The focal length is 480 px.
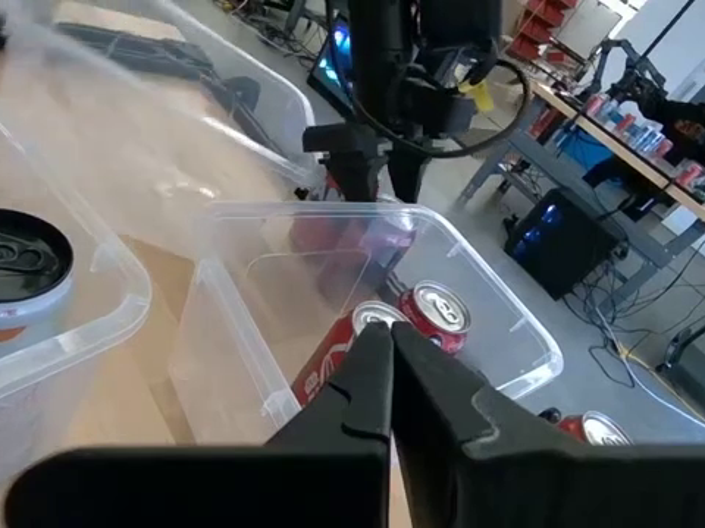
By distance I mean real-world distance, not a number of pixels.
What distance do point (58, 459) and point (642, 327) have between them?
11.867ft

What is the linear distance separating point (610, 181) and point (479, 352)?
117.37 inches

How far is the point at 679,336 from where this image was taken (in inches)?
116.51

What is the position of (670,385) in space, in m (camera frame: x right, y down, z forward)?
(1.797, 0.686, 2.688)

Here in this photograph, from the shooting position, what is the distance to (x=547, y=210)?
276.3 centimetres

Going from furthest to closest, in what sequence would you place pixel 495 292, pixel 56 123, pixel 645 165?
pixel 645 165
pixel 56 123
pixel 495 292

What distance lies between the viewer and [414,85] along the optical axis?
416mm

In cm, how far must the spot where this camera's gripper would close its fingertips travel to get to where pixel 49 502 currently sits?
8.1

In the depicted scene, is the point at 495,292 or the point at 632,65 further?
the point at 632,65

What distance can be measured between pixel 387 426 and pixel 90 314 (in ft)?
0.717

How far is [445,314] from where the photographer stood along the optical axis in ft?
1.261

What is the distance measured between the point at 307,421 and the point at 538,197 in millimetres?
3222

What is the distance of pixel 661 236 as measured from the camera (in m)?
2.965

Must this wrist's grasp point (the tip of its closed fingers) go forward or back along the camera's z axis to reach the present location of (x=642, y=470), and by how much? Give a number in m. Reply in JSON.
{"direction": "back", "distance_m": 0.074}

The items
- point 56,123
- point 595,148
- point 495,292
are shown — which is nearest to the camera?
point 495,292

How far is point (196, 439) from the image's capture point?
34.6cm

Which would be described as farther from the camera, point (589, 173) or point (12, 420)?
point (589, 173)

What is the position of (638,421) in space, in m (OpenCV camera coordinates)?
(1.353, 0.749, 2.253)

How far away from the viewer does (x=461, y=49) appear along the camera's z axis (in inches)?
15.97

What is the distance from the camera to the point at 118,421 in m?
0.327

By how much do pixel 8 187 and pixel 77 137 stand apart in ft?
0.987

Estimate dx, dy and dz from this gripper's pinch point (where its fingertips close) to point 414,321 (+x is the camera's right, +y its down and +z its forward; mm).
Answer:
(39, 27, 263)

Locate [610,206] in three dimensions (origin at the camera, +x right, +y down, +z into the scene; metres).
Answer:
(1.527, -0.343, 2.826)

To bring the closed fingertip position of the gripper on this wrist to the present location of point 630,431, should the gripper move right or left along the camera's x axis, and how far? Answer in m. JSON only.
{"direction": "right", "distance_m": 1.255}

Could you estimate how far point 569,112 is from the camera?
105.77 inches

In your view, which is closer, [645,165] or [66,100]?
[66,100]

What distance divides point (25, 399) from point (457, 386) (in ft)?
0.747
